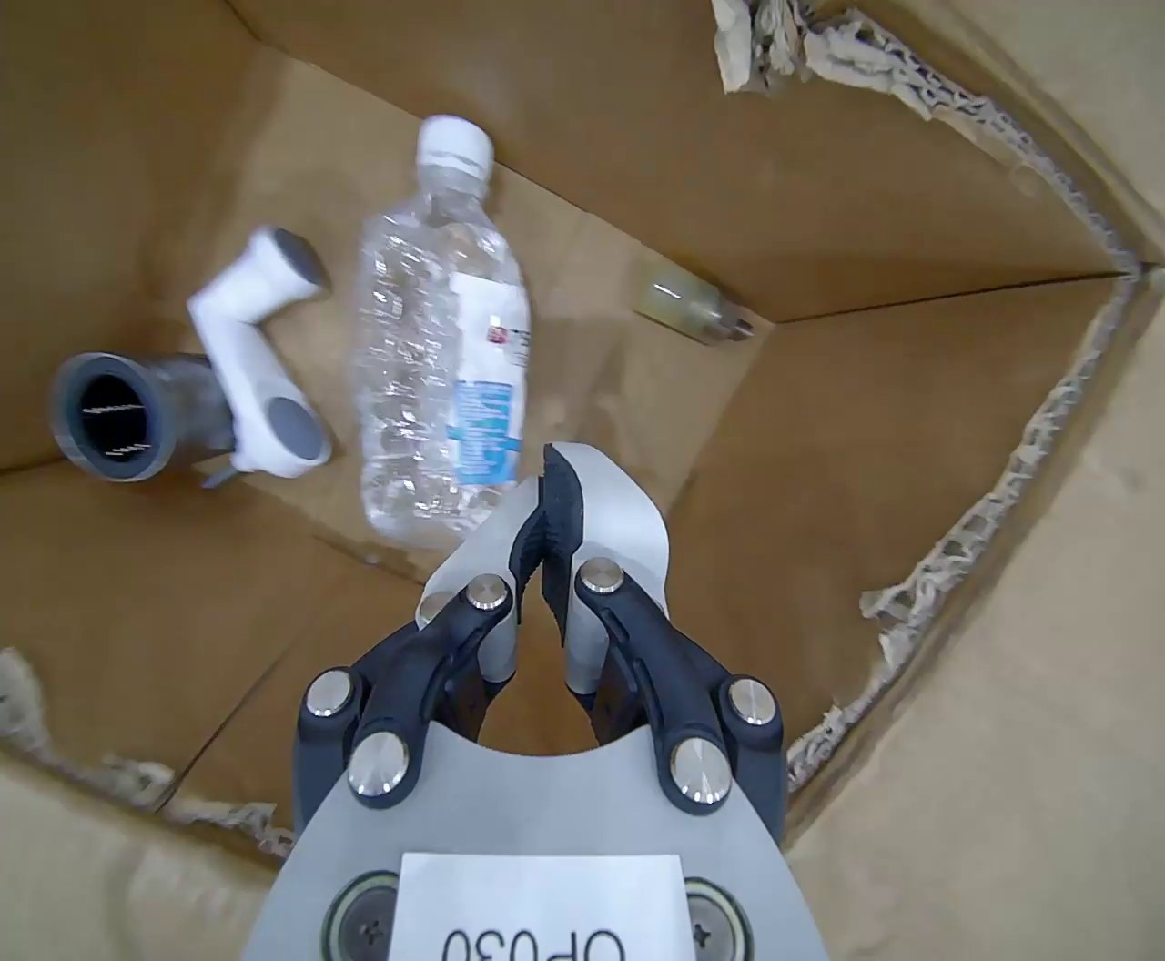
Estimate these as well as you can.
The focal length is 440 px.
I need the width of the small vial @ 692,304.
[a] 14 mm [b] 27 mm
b
The small vial @ 692,304 — real length?
[a] 66 mm [b] 106 mm
a
What's the distance from my viewpoint to the small vial @ 692,304?
[a] 203 mm [b] 108 mm
a
